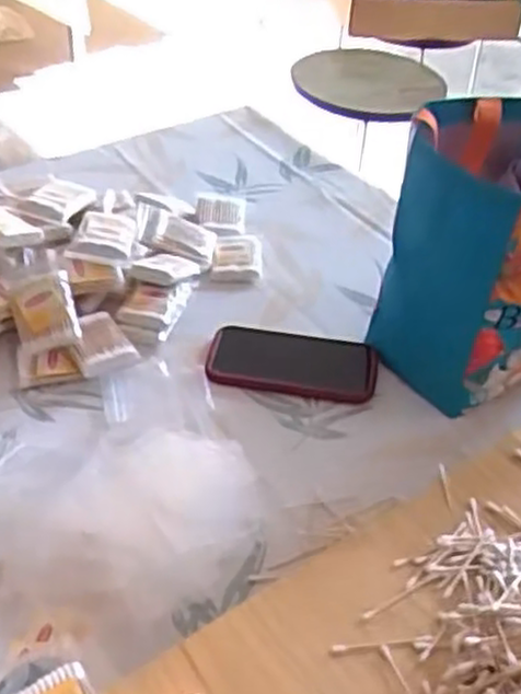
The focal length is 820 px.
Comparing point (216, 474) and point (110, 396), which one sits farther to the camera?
point (110, 396)

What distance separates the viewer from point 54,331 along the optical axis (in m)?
0.824

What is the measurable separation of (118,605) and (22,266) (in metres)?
0.388

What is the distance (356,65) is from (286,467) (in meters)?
1.064

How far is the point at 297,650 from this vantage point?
21.72 inches

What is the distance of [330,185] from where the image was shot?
1.169m

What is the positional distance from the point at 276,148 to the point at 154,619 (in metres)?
0.818

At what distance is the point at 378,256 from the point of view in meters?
1.036

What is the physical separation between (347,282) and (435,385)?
0.675 feet

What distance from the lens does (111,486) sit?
27.00 inches

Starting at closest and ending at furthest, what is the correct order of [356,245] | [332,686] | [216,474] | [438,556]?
1. [332,686]
2. [438,556]
3. [216,474]
4. [356,245]

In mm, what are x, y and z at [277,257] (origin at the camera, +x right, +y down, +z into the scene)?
(22, -111, 1024)

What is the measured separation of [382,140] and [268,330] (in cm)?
75.5

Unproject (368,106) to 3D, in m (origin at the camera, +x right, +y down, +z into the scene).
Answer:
(0.201, -0.447, 1.526)

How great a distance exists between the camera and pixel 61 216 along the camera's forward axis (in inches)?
35.60

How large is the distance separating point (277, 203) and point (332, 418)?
0.419 m

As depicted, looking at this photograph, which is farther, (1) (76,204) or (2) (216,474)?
(1) (76,204)

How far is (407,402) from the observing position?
849 mm

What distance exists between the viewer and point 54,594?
628mm

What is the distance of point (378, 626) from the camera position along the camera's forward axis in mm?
570

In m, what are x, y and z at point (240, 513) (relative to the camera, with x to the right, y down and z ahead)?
(-0.017, 0.141, 0.692)

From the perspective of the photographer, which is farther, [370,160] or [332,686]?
[370,160]

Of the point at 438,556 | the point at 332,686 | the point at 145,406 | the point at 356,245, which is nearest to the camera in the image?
the point at 332,686
